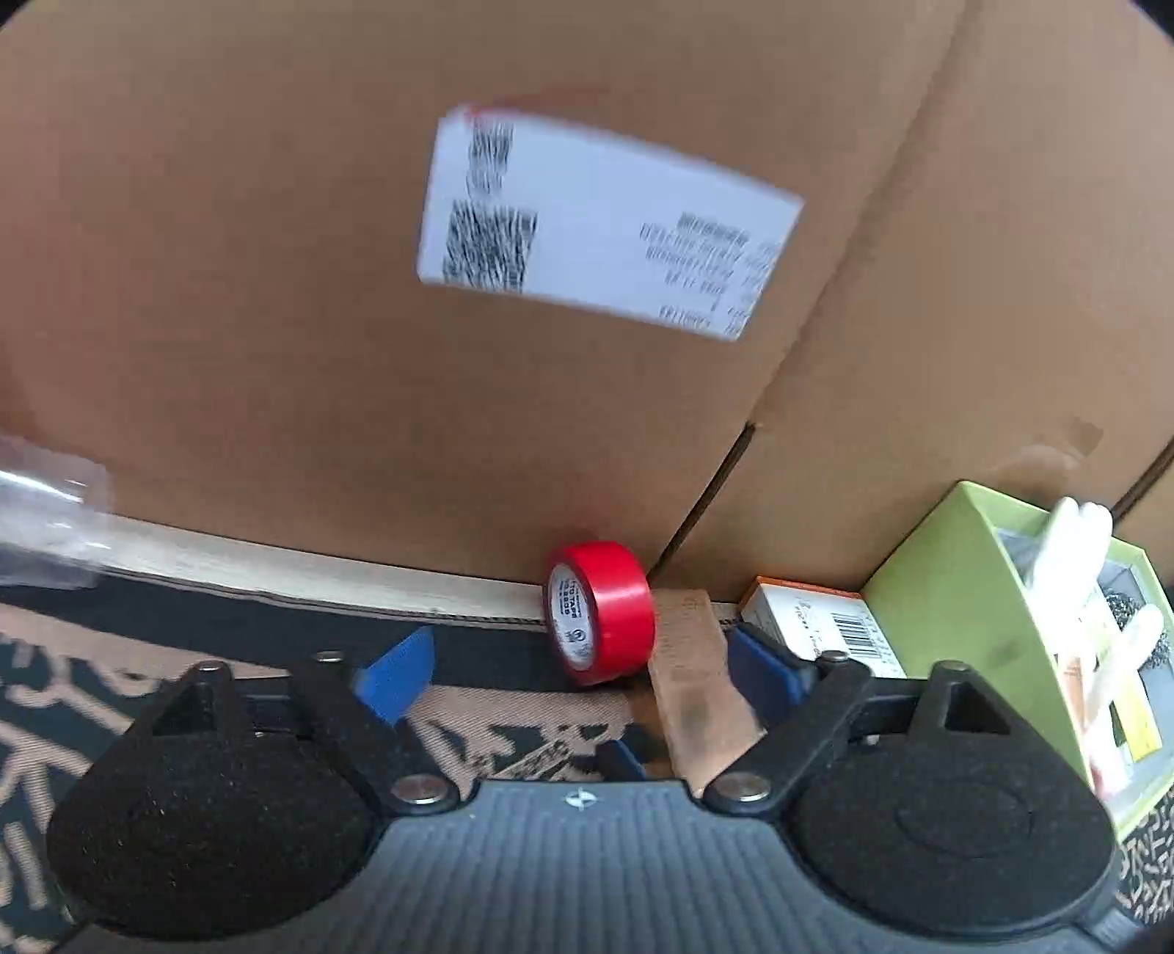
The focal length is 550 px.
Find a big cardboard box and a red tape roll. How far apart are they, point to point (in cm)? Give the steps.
Big cardboard box: at (293, 295), depth ≈ 11.6 cm
Red tape roll: at (601, 613), depth ≈ 16.4 cm
Difference in the image plane ≈ 11.5 cm
Depth difference = 16.4 - 11.6 = 4.8 cm
Straight-line distance = √(difference in the image plane² + depth difference²) = √(11.5² + 4.8²) = 12.5 cm
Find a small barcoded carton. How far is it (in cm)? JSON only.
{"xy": [814, 616], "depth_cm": 21.0}
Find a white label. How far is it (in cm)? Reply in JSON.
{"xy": [601, 219], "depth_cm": 11.2}
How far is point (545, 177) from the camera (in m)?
0.104
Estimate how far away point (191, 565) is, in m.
0.163
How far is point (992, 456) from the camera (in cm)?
18.3
